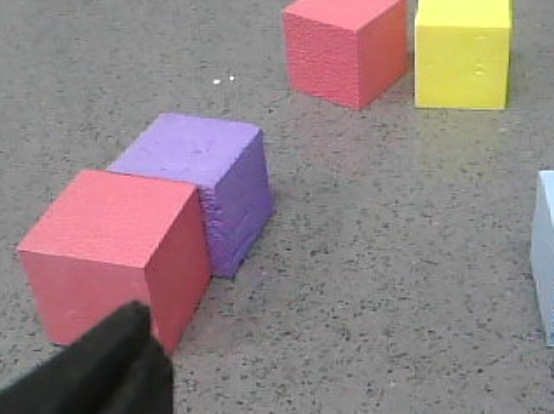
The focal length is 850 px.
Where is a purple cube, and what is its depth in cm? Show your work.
Pixel: (216, 155)
Endpoints: (156, 120), (262, 226)
Span in the image = √((262 − 156)² + (226 − 120)²) = 150 px
Real span ≈ 8.0 cm
Distance = focal length × real span ÷ span in the image = 850 × 8.0 ÷ 150 = 45.3 cm
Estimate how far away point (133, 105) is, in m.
0.59
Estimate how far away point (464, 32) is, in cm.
53.6
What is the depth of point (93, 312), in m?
0.39
